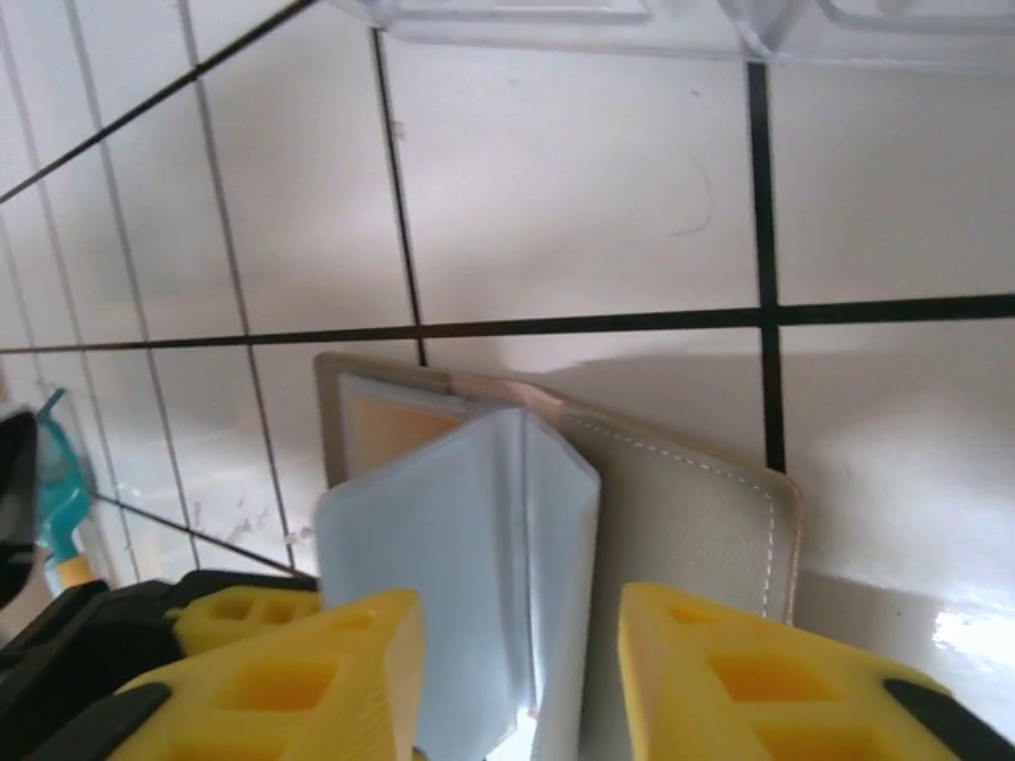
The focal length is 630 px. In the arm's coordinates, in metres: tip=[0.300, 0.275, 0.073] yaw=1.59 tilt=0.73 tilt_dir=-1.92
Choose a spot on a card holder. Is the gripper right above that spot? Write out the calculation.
Card holder: pixel (703, 522)
Where the gripper would land: (696, 493)
Offset right in the picture ~ 0.002 m
Offset up in the picture ~ -0.007 m
Picture right, in the arm's axes = (cos(yaw), sin(yaw)) = (cos(1.59), sin(1.59)) = (-0.019, 1.000)
Picture up, in the arm's axes = (-sin(yaw), cos(yaw)) = (-1.000, -0.019)
Move = offset right * picture right + offset up * picture up = 0.002 * (-0.019, 1.000) + (-0.007) * (-1.000, -0.019) = (0.007, 0.002) m
Target = tip + move = (0.300, 0.275) + (0.007, 0.002) = (0.307, 0.277) m
Length of the move = sqrt(0.007**2 + 0.002**2) = 0.007 m
Lined up (within 0.02 m)? 0.007 < 0.02, so yes
